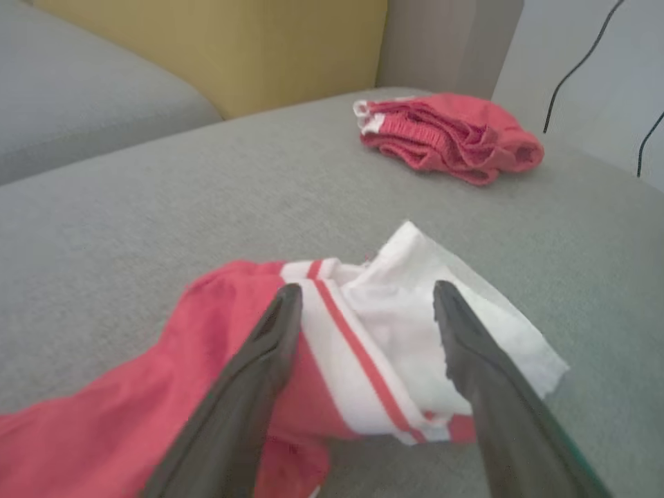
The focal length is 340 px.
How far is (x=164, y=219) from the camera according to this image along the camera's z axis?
23.8 cm

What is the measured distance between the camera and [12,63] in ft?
1.614

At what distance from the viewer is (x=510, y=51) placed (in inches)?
28.98

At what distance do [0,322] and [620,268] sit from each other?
0.412 meters

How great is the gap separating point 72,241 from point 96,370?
101 mm

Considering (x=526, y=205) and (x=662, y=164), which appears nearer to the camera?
(x=526, y=205)

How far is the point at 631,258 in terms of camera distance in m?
0.266

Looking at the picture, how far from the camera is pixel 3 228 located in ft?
0.751

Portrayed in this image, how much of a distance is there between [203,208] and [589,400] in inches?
10.85

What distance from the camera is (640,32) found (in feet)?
1.816

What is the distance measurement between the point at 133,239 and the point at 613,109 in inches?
33.67

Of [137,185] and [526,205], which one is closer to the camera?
[137,185]

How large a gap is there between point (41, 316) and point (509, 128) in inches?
16.45

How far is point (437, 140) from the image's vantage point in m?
0.298

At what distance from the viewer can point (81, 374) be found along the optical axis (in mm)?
155

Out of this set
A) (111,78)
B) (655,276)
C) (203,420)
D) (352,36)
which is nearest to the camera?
(203,420)

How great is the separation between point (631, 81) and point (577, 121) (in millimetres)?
115

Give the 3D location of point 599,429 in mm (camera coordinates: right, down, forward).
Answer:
(147, 100, 164)

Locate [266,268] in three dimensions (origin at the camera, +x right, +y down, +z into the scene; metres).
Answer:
(-0.024, 0.008, 0.130)

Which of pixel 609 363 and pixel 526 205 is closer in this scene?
pixel 609 363

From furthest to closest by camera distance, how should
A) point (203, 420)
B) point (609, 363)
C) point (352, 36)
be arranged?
point (352, 36) → point (609, 363) → point (203, 420)

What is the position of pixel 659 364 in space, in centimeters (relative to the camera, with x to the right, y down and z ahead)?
(22.1, 7.8, 19.8)

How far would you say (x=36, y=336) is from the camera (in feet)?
0.551
